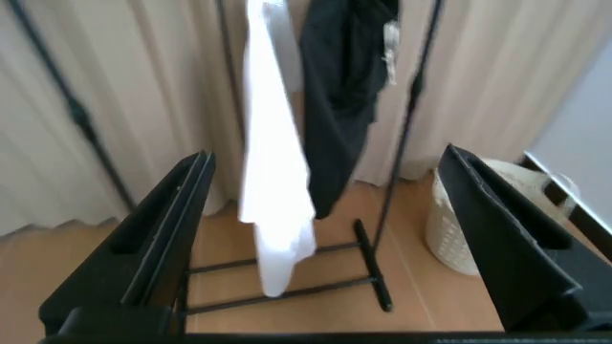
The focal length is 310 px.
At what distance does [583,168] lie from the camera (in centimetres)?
109.2

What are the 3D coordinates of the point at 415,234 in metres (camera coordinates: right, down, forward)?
(0.510, 0.279, 1.412)

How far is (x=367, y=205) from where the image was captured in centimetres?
153.2

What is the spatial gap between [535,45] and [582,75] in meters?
0.285

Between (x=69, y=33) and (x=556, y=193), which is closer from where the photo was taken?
(x=69, y=33)

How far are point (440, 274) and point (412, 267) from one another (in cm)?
11.1

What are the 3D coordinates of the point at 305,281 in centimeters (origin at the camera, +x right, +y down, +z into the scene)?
(0.7, 43.6, 124.8)

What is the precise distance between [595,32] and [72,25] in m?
1.452

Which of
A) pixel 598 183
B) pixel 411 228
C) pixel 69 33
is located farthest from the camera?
pixel 411 228

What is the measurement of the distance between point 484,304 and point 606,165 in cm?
63.0

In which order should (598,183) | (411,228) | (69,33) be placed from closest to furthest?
(69,33) → (598,183) → (411,228)

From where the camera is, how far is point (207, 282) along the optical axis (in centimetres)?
124.6

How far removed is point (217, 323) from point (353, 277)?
1.802 ft

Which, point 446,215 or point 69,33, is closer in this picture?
point 69,33

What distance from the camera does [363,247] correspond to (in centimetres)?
132.6

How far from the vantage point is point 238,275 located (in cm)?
126.6

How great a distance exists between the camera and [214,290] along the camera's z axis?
48.08 inches

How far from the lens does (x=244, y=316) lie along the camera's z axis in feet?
3.790

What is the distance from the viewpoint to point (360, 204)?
1539mm

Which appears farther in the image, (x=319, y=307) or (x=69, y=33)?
(x=319, y=307)

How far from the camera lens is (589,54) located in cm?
105.0

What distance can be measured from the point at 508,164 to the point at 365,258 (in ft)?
2.255

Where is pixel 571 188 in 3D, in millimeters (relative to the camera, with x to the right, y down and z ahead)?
(987, 56, 1132)
